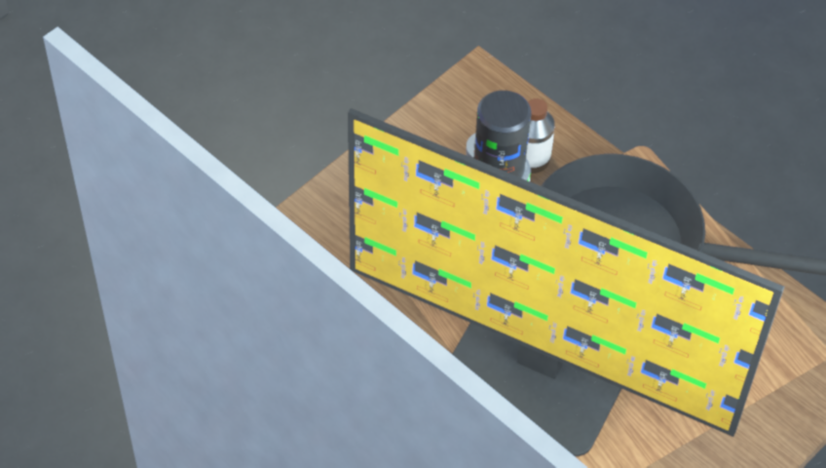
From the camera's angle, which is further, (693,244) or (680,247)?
(693,244)

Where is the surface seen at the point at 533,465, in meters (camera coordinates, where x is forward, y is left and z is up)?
(1.746, -0.113, -0.216)

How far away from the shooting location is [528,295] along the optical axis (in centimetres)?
230.0

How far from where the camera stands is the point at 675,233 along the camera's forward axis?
2586mm

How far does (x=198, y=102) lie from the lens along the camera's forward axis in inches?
137.56

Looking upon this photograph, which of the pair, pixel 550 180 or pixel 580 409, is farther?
pixel 550 180

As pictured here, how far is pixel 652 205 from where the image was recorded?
102.88 inches

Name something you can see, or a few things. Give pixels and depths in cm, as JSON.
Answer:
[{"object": "monitor", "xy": [554, 289], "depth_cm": 226.0}]

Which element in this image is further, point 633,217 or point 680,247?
point 633,217

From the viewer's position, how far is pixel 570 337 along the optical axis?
2328mm

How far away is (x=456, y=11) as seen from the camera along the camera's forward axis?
3.64 metres

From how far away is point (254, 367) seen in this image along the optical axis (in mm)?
2143

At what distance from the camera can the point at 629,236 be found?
210.6 centimetres

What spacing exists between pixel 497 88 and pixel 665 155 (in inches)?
31.22

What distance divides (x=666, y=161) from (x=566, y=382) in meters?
1.08

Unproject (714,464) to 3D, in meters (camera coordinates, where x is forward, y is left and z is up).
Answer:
(2.387, -0.386, -0.295)

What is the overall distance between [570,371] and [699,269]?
401 mm

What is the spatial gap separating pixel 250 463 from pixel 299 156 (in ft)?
3.73
